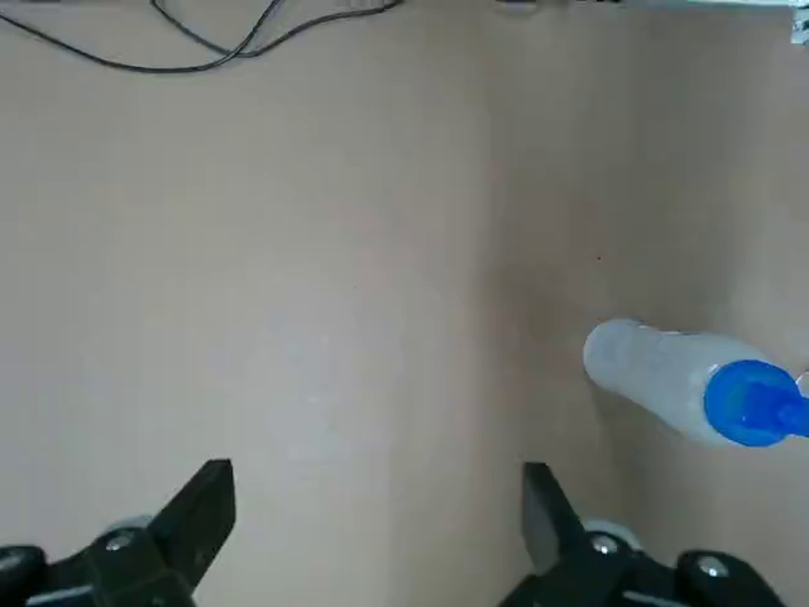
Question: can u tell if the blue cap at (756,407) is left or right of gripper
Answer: right

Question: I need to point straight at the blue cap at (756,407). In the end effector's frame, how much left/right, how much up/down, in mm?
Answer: 252 to the right, 42 down

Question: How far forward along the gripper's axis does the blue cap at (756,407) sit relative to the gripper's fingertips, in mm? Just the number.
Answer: 188

